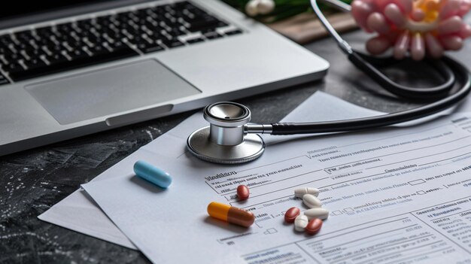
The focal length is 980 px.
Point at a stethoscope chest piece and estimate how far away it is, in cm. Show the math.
Location: (226, 135)
Edge pixels: (192, 133), (262, 140)
Apparent size = √((262 - 192)² + (140 - 133)²) = 70 px
Actual size ≈ 4.2 cm
Distance = focal length · actual size / apparent size = 980 · 4.2 / 70 = 58.8 cm
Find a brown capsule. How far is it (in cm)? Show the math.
Location: (230, 214)
Edge pixels: (208, 207), (254, 220)
Apparent size = √((254 - 208)² + (220 - 207)²) = 48 px
Actual size ≈ 2.5 cm
Distance = focal length · actual size / apparent size = 980 · 2.5 / 48 = 51.0 cm
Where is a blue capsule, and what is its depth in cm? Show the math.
Location: (152, 174)
Edge pixels: (134, 164), (171, 183)
Apparent size = √((171 - 134)² + (183 - 164)²) = 42 px
Actual size ≈ 2.3 cm
Distance = focal length · actual size / apparent size = 980 · 2.3 / 42 = 53.7 cm
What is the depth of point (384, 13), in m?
0.689
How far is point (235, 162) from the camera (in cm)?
56.6
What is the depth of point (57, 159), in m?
0.568
